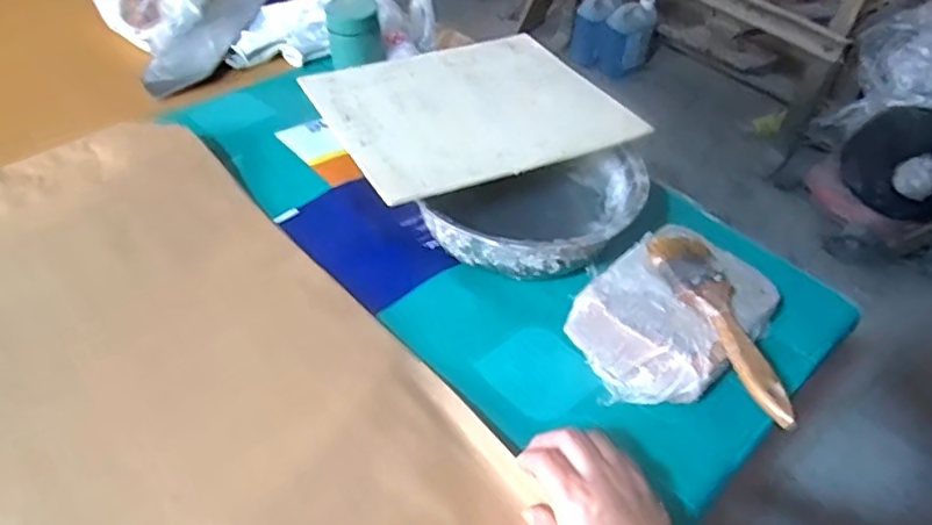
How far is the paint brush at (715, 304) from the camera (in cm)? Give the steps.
Edge pixels: (656, 234), (796, 422)
Real size parallel to the image plane: about 17.5 cm
Apparent size = sqrt((796 - 656)^2 + (422 - 234)^2) = 234 px
Focal length: about 660 px
Depth = focal length * real size / apparent size = 660 * 17.5 / 234 = 49.4 cm
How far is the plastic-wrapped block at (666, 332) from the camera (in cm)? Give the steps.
Edge pixels: (748, 263), (612, 401)
Real size parallel to the image plane: about 15.7 cm
Apparent size = sqrt((748 - 612)^2 + (401 - 263)^2) = 194 px
Depth = focal length * real size / apparent size = 660 * 15.7 / 194 = 53.4 cm
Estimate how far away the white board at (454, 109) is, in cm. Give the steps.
Edge pixels: (299, 79), (652, 130)
Real size parallel to the image plane: about 35.6 cm
Apparent size = sqrt((652 - 299)^2 + (130 - 79)^2) = 357 px
Depth = focal length * real size / apparent size = 660 * 35.6 / 357 = 65.8 cm
